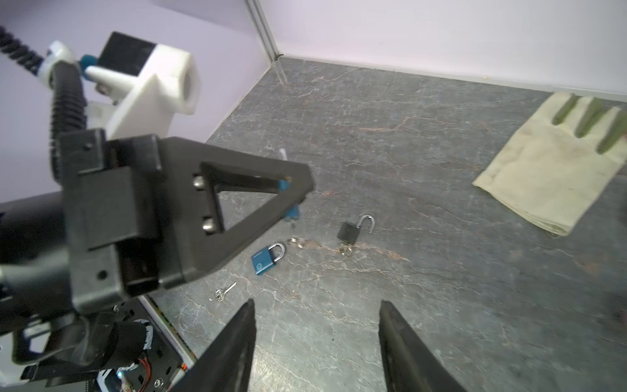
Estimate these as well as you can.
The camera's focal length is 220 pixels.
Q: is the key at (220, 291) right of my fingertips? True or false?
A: False.
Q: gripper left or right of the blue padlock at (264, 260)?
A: Right.
